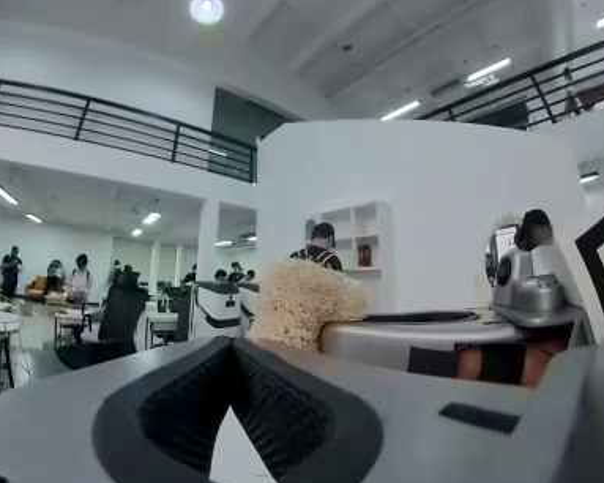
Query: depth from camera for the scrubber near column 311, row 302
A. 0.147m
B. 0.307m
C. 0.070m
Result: A. 0.147m
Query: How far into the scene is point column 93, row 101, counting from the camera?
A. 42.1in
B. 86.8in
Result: B. 86.8in
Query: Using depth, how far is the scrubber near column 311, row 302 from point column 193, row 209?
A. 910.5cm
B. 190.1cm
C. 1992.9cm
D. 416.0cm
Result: D. 416.0cm
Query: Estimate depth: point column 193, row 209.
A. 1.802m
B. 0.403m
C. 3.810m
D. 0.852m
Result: C. 3.810m
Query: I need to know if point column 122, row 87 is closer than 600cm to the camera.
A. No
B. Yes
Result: B. Yes
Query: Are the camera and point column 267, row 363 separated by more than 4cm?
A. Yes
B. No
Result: A. Yes
